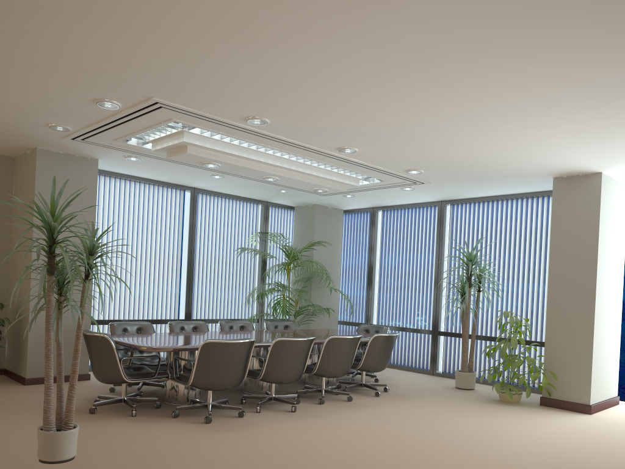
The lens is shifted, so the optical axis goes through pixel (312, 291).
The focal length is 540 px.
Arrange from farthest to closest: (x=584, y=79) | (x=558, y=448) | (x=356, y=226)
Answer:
(x=356, y=226), (x=558, y=448), (x=584, y=79)

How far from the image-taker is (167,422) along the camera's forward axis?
5.40 m

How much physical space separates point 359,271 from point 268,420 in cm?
558

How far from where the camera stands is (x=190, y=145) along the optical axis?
5.99 m

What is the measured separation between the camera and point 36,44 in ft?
12.5

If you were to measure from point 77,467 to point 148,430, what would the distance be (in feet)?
3.56

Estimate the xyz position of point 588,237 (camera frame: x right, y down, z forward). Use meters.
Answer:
(3.50, -0.68, 6.84)

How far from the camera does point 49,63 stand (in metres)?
4.15

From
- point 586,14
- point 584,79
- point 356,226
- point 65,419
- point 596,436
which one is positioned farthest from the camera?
point 356,226

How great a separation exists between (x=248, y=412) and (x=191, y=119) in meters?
3.16

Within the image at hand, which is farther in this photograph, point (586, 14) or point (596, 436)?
point (596, 436)

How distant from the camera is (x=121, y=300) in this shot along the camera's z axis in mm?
8511

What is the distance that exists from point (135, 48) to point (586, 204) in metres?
5.68

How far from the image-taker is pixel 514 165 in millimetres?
6602

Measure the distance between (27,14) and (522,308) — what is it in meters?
7.44

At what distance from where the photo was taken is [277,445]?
4.79 meters

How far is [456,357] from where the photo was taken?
9198 millimetres

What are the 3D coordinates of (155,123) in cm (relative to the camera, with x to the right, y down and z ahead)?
(-162, -174, 557)

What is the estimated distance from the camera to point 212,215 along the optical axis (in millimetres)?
9646

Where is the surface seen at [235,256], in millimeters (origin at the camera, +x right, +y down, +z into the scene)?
(-1429, -653, 10042)

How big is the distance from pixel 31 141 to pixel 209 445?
448 centimetres

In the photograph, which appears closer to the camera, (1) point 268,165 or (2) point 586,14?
(2) point 586,14

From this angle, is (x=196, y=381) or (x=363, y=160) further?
(x=363, y=160)
